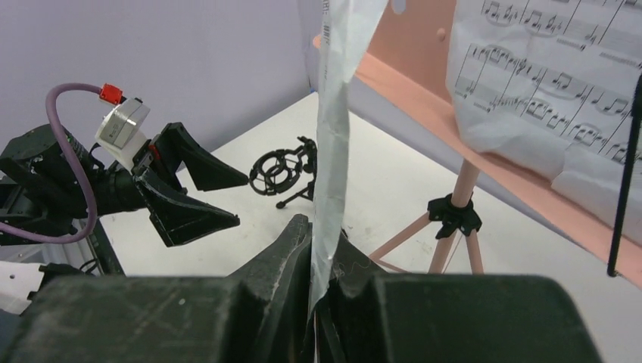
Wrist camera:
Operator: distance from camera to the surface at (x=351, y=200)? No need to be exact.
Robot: roughly 76 cm
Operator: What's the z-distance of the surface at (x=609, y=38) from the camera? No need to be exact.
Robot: roughly 15 cm
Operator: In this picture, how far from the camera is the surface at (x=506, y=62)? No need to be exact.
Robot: roughly 19 cm
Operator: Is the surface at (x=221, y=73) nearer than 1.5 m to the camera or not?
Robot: yes
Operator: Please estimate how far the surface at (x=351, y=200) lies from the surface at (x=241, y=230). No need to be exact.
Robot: roughly 26 cm
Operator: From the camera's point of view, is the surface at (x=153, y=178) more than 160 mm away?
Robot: yes
